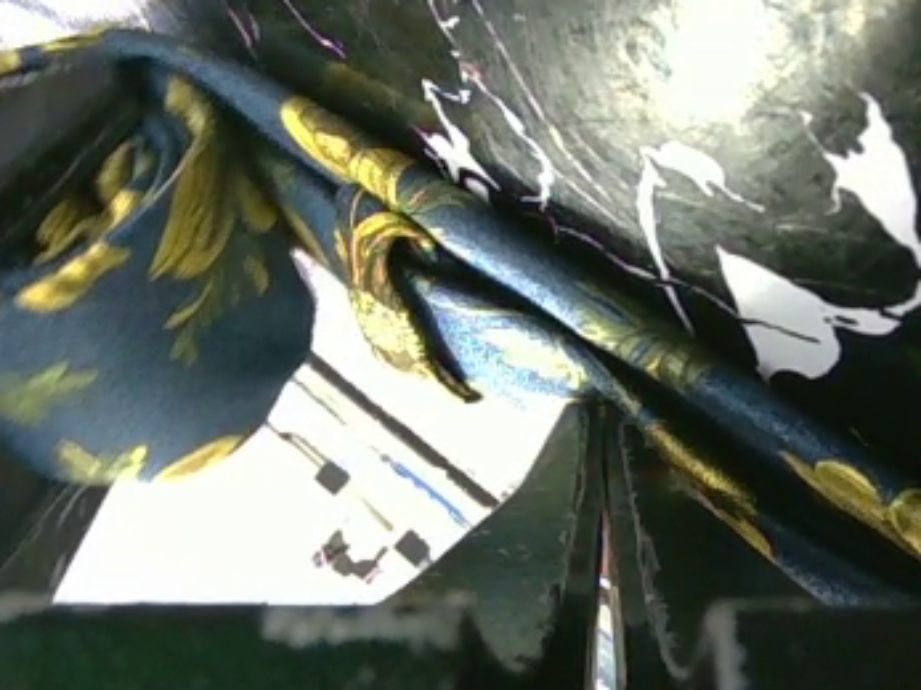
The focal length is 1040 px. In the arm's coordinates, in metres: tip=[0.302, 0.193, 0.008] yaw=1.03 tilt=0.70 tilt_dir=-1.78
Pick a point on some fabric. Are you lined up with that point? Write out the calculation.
Fabric: pixel (126, 348)
Where the gripper would land if it went straight down: (631, 393)
Error right in the picture ~ -0.056 m
Error up in the picture ~ 0.011 m
Picture right, in the arm's axes = (cos(yaw), sin(yaw)) = (cos(1.03), sin(1.03)) = (0.515, 0.857)
Picture up, in the arm's axes = (-sin(yaw), cos(yaw)) = (-0.857, 0.515)
Move = error right * picture right + error up * picture up = -0.056 * (0.515, 0.857) + 0.011 * (-0.857, 0.515) = (-0.038, -0.042) m
New position = tip + move = (0.302, 0.193) + (-0.038, -0.042) = (0.264, 0.151) m
Length of the move = sqrt((-0.038)**2 + (-0.042)**2) = 0.057 m
Lined up (within 0.02 m)? 0.057 >= 0.02, so no
